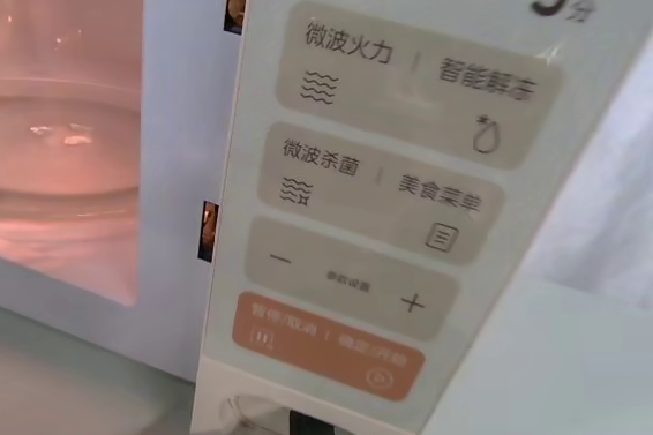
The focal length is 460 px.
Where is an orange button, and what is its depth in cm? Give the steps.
Location: (300, 338)
Edge pixels: (235, 316), (416, 379)
Size in the image = √((416 − 235)² + (379 − 316)²) = 192 px
Actual size ≈ 5.9 cm
Distance from the camera = focal length × actual size / size in the image = 460 × 5.9 / 192 = 14.1 cm
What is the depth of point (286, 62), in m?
0.103
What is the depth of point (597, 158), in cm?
41.3
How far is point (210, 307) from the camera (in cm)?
14.6
